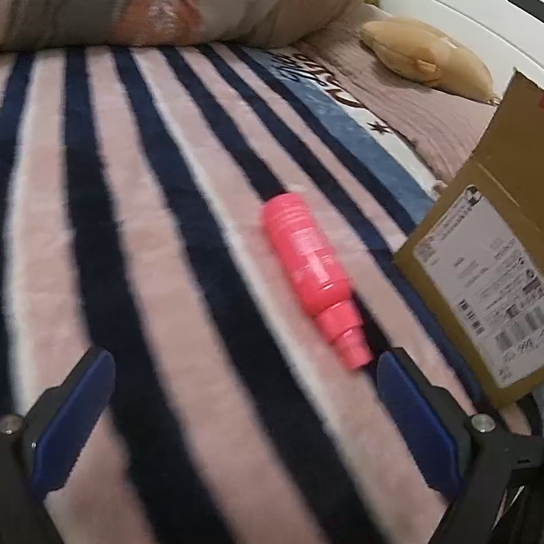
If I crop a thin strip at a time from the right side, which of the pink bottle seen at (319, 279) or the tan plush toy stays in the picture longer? the pink bottle
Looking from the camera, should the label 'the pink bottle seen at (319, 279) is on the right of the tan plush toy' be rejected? yes
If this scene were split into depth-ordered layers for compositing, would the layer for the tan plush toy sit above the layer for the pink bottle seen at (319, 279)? no
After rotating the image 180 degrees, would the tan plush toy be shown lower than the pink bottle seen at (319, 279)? yes
